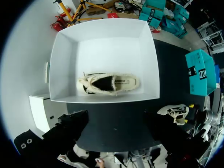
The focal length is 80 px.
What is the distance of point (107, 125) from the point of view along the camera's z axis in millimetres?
344

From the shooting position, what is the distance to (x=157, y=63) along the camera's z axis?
0.20m

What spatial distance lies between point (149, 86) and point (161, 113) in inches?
6.18

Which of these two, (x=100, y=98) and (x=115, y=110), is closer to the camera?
(x=100, y=98)

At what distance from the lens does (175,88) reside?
12.99 inches

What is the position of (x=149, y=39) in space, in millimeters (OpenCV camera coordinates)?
(134, -164, 221)

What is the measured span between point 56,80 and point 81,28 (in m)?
0.24

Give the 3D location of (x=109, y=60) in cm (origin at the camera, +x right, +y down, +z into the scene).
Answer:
(-1.4, -10.8, 34.3)

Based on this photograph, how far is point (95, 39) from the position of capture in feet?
1.14

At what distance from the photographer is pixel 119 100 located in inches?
8.56

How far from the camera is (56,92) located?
0.825 ft

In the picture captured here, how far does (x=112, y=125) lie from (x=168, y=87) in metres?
0.35

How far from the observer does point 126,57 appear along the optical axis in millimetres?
340

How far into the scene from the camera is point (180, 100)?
0.33 meters

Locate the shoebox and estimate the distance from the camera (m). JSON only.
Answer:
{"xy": [105, 36], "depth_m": 0.328}

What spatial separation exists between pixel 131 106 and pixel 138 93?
0.07 meters

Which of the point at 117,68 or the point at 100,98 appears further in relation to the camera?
the point at 117,68

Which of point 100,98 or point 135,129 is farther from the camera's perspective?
point 135,129
